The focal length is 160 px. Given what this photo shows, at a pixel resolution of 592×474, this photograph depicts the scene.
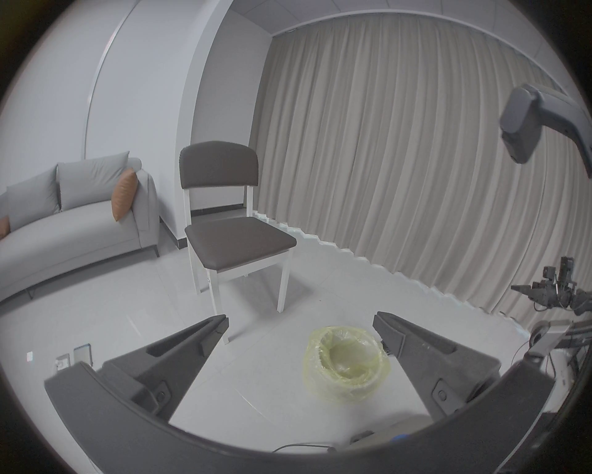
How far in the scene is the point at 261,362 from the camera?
0.557 meters

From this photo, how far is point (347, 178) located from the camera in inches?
59.14

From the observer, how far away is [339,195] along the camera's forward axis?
5.147 ft

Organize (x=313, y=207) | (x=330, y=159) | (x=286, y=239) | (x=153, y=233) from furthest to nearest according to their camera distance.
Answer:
(x=313, y=207), (x=330, y=159), (x=153, y=233), (x=286, y=239)

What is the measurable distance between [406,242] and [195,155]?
162.5 centimetres

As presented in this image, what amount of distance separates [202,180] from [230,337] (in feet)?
2.343

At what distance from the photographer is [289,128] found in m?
1.699

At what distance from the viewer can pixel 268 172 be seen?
2.009 metres

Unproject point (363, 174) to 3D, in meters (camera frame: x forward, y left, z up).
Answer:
(1.378, -0.635, 0.603)

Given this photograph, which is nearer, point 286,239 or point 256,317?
point 286,239

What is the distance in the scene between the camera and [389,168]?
4.065ft

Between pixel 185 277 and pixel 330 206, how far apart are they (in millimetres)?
1429

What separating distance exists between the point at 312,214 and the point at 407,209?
97.4cm

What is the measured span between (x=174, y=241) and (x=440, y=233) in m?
2.304

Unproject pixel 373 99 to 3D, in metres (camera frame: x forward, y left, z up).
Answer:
(1.097, -0.725, 1.300)

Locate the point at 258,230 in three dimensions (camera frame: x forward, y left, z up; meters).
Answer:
(0.689, 0.165, 0.036)

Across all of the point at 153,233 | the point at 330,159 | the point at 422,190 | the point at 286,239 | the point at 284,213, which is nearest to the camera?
the point at 286,239

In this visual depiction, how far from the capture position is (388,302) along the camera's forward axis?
3.296ft

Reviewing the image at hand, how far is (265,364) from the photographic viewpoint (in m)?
0.555

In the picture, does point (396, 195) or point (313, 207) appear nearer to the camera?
point (396, 195)

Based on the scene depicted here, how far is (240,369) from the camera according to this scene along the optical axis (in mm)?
510

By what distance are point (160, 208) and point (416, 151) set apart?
7.865ft
